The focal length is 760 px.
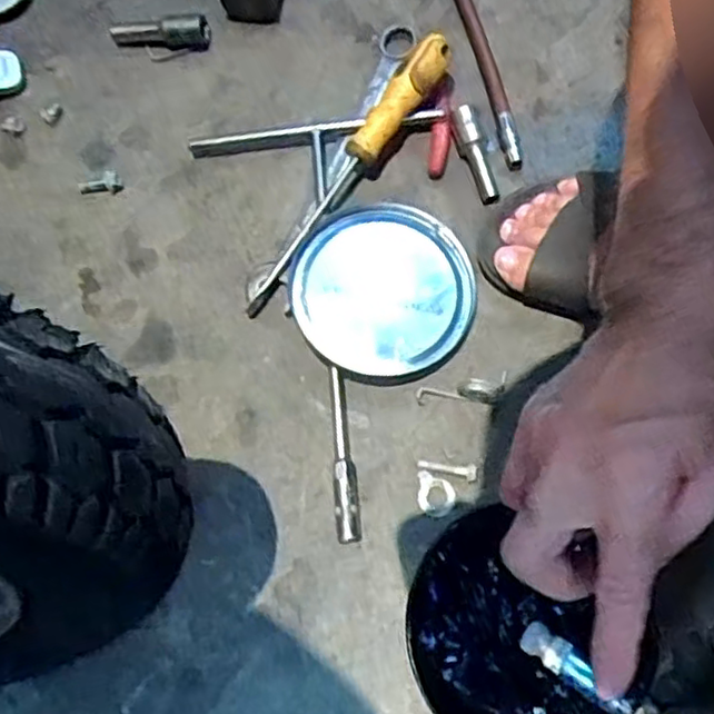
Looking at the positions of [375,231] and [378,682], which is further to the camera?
[375,231]

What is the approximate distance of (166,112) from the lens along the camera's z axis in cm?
62.2

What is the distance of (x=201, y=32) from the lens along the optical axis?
631 millimetres

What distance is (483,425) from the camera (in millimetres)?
516

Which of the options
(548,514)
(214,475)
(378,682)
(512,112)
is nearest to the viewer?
(548,514)

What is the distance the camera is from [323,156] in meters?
0.592

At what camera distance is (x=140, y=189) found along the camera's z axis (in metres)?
0.599

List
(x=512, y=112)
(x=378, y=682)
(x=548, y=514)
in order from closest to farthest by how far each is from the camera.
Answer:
(x=548, y=514)
(x=378, y=682)
(x=512, y=112)

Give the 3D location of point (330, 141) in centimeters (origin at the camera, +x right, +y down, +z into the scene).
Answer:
(-2.0, -16.9, 59.0)

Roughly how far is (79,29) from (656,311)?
56.3 centimetres

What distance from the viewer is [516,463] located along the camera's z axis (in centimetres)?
33.5

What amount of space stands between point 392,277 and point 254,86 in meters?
0.210

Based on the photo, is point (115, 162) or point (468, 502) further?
point (115, 162)

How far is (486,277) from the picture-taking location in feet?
1.762

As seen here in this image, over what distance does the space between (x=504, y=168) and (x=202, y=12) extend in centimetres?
28.6

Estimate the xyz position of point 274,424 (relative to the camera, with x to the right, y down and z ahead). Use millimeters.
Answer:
(-55, 45, 532)

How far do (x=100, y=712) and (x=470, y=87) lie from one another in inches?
19.86

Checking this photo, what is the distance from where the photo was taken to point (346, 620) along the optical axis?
48.6cm

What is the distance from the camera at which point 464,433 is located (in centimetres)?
51.5

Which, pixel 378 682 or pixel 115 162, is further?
pixel 115 162

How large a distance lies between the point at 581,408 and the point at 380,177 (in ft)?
1.074

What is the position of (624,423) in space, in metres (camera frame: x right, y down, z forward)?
(0.103, 0.025, 0.286)

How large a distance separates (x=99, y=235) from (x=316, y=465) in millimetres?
245
